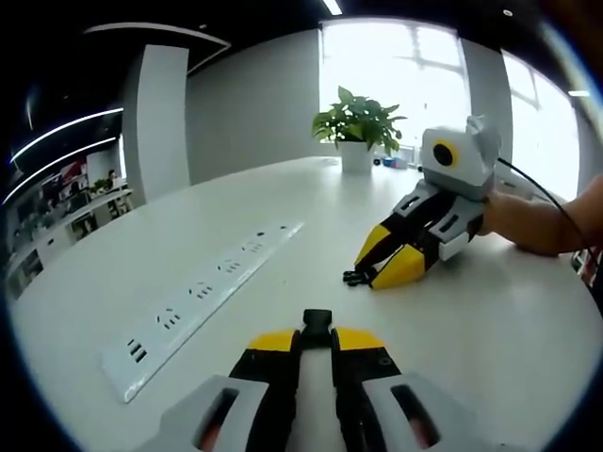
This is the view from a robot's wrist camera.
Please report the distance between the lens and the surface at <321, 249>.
Depth: 22.5 centimeters.
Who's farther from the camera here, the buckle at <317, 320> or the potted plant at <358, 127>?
the potted plant
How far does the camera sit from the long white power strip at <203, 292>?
Around 15.6 centimeters.
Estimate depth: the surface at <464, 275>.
Around 16.6 centimeters.
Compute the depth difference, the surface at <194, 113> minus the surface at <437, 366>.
212.2 centimeters more distance.
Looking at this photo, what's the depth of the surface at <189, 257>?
The surface at <189, 257> sits about 20.7 centimeters away.
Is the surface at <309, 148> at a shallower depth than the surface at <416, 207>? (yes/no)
No.
